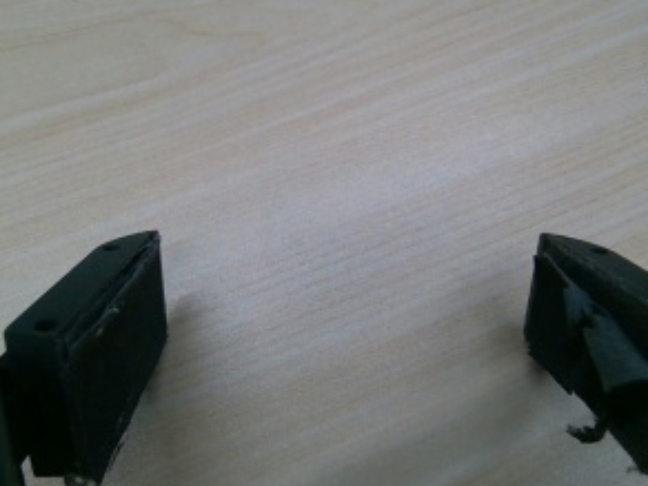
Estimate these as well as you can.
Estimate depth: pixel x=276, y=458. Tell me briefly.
Roughly 3.6 inches from the viewpoint.
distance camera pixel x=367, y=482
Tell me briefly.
Roughly 3.5 inches.
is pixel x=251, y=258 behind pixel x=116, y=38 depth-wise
no
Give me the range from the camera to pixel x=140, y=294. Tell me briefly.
Around 3.1 inches.
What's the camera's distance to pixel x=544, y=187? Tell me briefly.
It's roughly 4.8 inches from the lens.
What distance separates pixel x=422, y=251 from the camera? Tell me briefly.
It's roughly 4.4 inches from the lens.
